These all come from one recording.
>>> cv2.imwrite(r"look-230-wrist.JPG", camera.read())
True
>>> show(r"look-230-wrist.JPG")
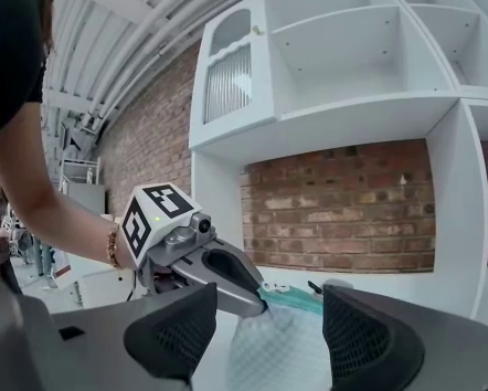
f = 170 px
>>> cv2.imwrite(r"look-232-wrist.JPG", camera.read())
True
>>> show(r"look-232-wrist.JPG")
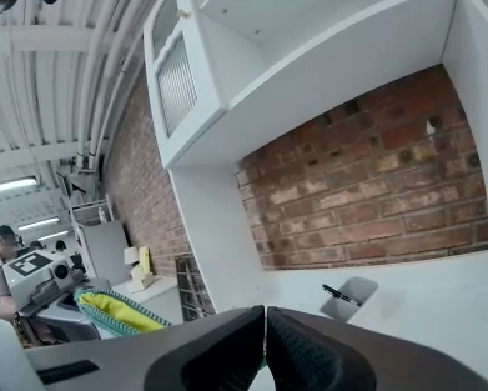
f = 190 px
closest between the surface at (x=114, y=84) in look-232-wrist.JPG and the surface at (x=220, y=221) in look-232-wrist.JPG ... surface at (x=220, y=221) in look-232-wrist.JPG
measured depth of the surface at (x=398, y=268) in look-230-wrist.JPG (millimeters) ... 398
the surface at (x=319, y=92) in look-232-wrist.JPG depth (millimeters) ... 352
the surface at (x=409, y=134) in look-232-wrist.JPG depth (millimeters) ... 364
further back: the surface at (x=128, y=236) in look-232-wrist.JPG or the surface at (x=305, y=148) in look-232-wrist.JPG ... surface at (x=128, y=236) in look-232-wrist.JPG
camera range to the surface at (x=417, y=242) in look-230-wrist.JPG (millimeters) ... 372
